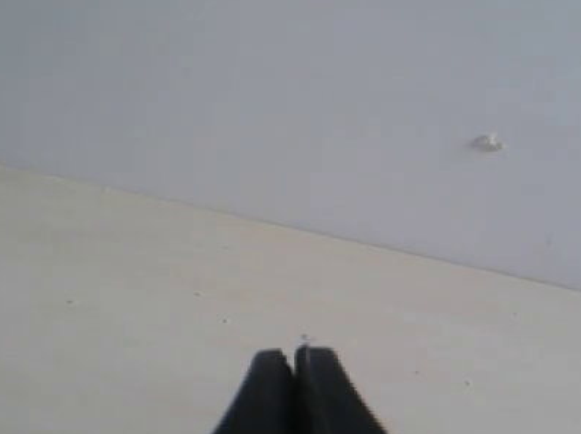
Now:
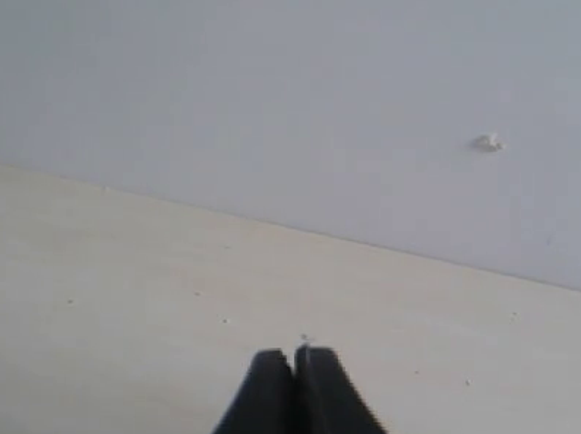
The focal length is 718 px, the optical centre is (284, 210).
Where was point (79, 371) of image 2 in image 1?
[79, 372]
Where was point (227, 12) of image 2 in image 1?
[227, 12]
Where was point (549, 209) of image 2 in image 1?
[549, 209]
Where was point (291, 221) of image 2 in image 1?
[291, 221]
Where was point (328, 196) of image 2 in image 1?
[328, 196]
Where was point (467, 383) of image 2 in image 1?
[467, 384]
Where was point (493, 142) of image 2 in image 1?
[493, 141]
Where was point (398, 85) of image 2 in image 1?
[398, 85]
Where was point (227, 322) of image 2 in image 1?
[227, 322]
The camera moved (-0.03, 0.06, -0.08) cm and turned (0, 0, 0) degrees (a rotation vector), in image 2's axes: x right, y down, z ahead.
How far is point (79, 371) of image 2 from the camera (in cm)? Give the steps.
In image 1: (79, 372)
Lens distortion: small
Without the rotation = (79, 372) rotated by (0, 0, 0) degrees = (79, 372)
Shift in y = 372 - 371 = 1 px, too small to triangulate
Estimated depth ≈ 44.4 cm
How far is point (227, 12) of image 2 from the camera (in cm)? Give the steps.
In image 1: (227, 12)
Lens distortion: small
Without the rotation = (227, 12) rotated by (0, 0, 0) degrees = (227, 12)
Shift in x = 227 - 227 = 0 px, too small to triangulate
Estimated depth ≈ 60.7 cm
